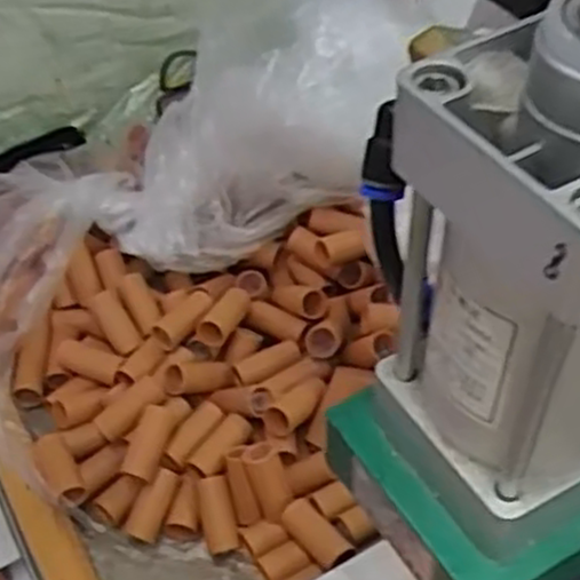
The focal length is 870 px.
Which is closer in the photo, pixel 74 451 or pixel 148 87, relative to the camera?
pixel 74 451

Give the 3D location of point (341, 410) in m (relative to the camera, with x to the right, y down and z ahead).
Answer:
(0.019, 0.045, 0.325)

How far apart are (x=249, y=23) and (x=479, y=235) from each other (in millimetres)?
420

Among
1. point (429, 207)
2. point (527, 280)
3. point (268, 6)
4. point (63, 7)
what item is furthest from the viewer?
point (63, 7)

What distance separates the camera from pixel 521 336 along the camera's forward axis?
0.753 ft

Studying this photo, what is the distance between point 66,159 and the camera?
0.692m

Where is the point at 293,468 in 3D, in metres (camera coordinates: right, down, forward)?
(0.002, 0.111, 0.537)

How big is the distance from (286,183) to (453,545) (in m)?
0.375

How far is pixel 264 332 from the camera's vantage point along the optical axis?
0.604 m

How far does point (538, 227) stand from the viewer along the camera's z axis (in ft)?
0.632

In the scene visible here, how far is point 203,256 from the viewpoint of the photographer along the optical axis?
2.007 ft

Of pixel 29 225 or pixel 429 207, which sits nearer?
pixel 429 207

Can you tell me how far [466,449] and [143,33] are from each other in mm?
582

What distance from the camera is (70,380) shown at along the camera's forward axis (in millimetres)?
594

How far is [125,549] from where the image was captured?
516mm

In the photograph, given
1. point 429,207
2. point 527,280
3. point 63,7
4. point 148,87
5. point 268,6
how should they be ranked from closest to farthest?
point 527,280
point 429,207
point 268,6
point 63,7
point 148,87

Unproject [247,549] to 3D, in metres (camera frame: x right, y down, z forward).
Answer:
(-0.026, 0.158, 0.521)

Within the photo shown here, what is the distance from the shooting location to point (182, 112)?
631 millimetres

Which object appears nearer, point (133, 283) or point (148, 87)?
point (133, 283)

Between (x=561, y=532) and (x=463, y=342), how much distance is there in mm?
86

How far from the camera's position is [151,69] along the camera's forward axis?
2.592 ft

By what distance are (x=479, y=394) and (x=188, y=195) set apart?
0.406 m

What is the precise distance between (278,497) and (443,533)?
24.1 cm
